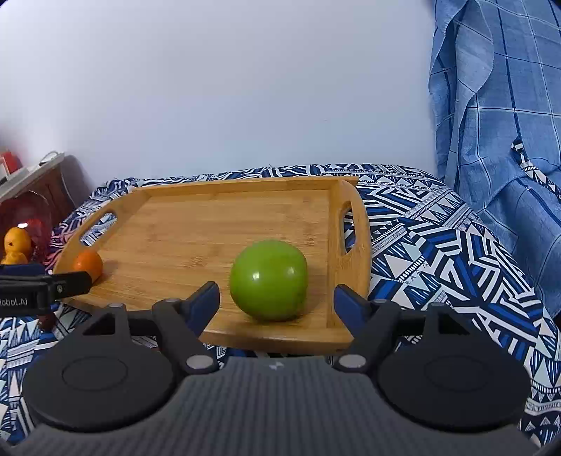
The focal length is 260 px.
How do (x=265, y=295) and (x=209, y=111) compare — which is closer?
(x=265, y=295)

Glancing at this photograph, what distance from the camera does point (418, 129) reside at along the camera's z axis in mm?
488

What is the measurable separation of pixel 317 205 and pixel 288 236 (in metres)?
0.073

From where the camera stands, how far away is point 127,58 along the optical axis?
16.84 inches

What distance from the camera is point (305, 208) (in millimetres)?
324

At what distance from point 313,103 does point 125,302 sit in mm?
468

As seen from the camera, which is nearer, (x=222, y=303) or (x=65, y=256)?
(x=222, y=303)

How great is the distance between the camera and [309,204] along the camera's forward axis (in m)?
0.332

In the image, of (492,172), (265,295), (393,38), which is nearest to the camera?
(265,295)

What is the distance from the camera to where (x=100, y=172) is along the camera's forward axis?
1.949 ft

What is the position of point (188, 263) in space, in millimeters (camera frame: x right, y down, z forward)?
(-90, 41, 257)

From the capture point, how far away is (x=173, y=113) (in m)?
0.506

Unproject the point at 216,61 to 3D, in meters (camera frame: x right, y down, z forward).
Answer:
(-0.120, -0.323, 0.442)

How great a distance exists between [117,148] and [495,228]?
0.841 m

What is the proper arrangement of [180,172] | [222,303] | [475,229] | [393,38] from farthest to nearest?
[180,172] → [393,38] → [475,229] → [222,303]

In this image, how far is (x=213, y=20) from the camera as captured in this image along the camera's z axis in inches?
15.37

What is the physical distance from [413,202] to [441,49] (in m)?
0.313

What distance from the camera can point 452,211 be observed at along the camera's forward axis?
319mm

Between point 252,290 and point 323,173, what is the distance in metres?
0.341

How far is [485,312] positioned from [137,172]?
717 millimetres

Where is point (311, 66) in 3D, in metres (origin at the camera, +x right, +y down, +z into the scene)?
(0.067, -0.304, 0.440)

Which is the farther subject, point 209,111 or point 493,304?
point 209,111

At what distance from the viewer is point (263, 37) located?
1.352 ft
